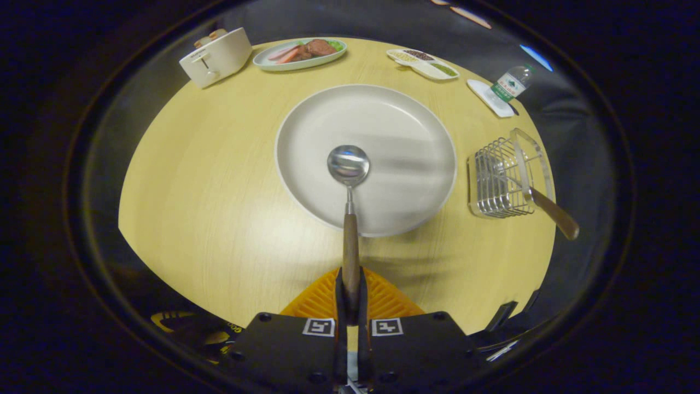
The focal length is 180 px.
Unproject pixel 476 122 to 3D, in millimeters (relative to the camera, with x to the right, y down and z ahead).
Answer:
(242, -183, 253)

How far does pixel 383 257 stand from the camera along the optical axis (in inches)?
7.60

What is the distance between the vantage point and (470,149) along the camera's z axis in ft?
0.77

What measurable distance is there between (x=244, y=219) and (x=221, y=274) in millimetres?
95

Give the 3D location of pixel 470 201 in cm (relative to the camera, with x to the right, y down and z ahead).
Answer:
(16.7, -0.5, 21.6)

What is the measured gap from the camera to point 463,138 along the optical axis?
238 mm

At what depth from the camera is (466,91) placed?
27.6 cm

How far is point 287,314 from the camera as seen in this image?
0.07m

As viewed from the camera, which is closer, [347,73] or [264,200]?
[264,200]

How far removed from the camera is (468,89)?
0.28 meters

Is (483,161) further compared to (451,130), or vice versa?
(451,130)

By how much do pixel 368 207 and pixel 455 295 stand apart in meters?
0.19

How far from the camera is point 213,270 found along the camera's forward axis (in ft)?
0.55

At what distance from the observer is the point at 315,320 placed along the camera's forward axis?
0.07 metres

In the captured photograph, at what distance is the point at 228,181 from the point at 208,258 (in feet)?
0.40

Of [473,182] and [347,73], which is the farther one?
[347,73]

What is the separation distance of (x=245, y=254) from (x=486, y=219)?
33.5 centimetres

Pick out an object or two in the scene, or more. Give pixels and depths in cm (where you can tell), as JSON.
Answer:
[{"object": "white coaster", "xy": [483, 94]}, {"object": "plate", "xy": [306, 115], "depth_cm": 19.7}]
